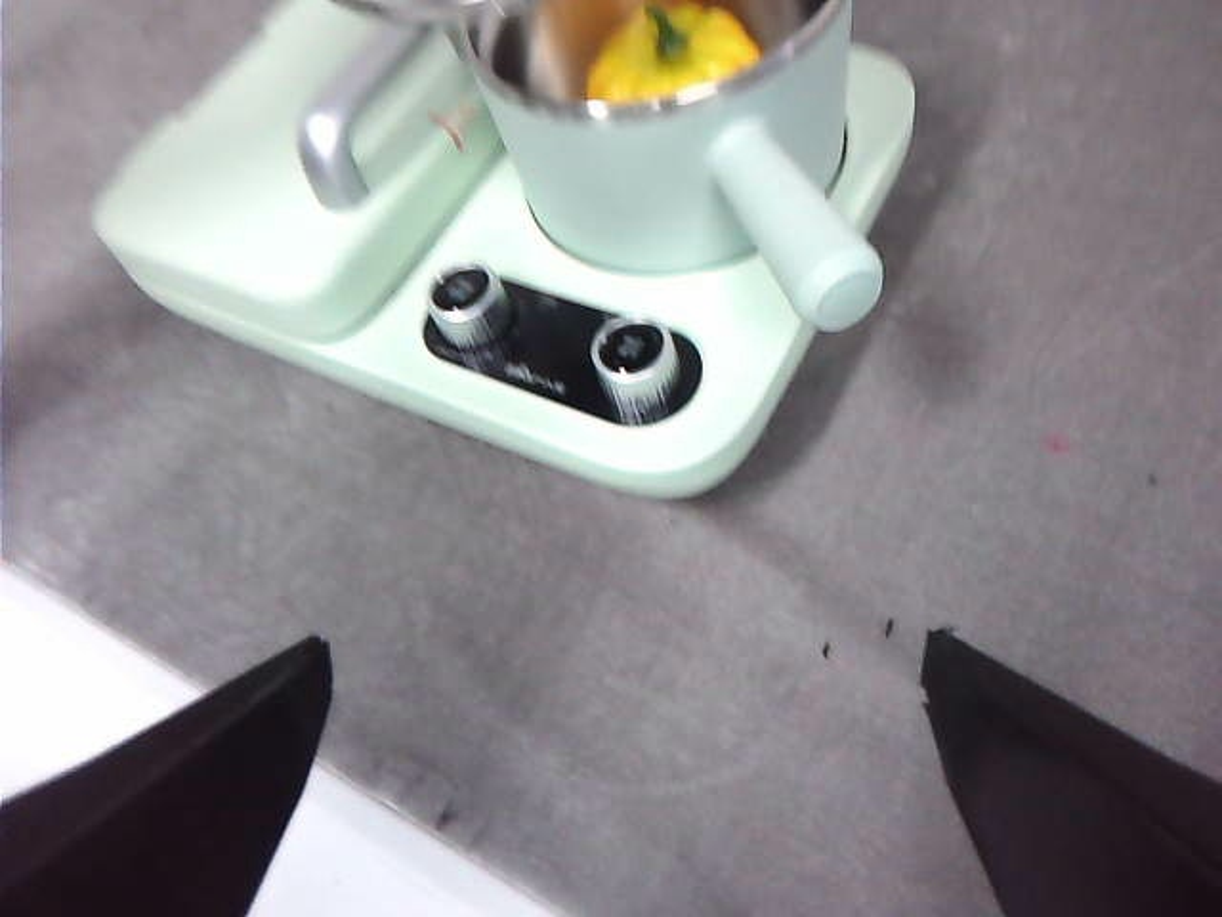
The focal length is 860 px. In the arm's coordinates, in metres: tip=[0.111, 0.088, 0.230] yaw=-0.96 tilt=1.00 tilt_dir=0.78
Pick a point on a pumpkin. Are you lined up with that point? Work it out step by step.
Pumpkin: pixel (673, 50)
Going straight down, the gripper lands at: (782, 897)
Error right in the image ≈ -0.002 m
Error up in the image ≈ 0.293 m
Image right, in the arm's axes = (cos(yaw), sin(yaw)) = (cos(-0.96), sin(-0.96)) = (0.574, -0.819)
Image up, in the arm's axes = (-sin(yaw), cos(yaw)) = (0.819, 0.574)
Move = error right · image right + error up · image up = -0.002 · (0.574, -0.819) + 0.293 · (0.819, 0.574) = (0.239, 0.170) m
New position = tip + move = (0.111, 0.088) + (0.239, 0.170) = (0.350, 0.258) m
Length of the move = √(0.239² + 0.170²) = 0.293 m
Lined up (within 0.02 m)? 0.293 ≥ 0.02, so no
